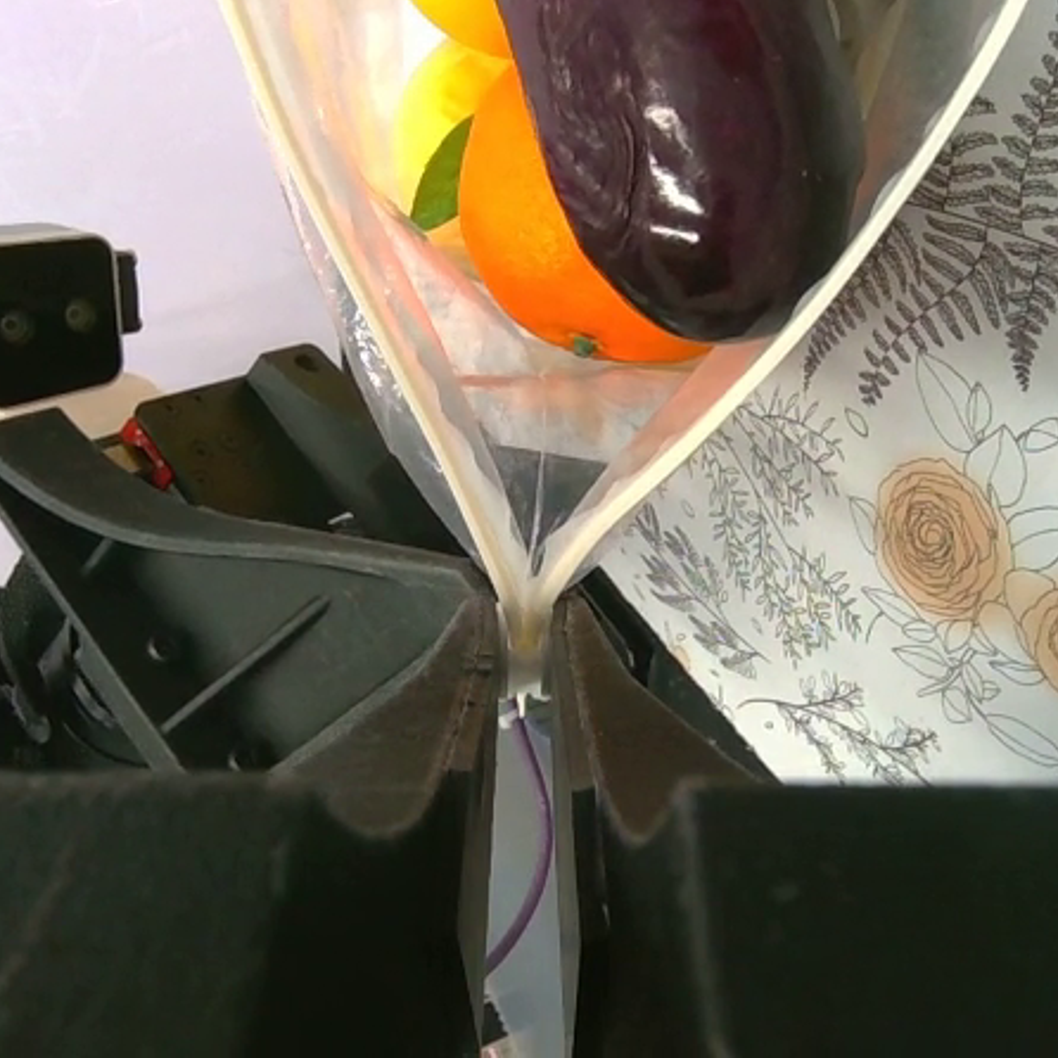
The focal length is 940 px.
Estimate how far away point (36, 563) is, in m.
0.194
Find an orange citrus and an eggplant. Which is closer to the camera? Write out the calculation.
Orange citrus: pixel (580, 300), depth ≈ 17.4 cm
Eggplant: pixel (686, 79), depth ≈ 11.7 cm
Compare the depths: 11.7 < 17.4
Closer to the camera: eggplant
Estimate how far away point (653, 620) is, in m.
0.357
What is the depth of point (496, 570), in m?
0.135
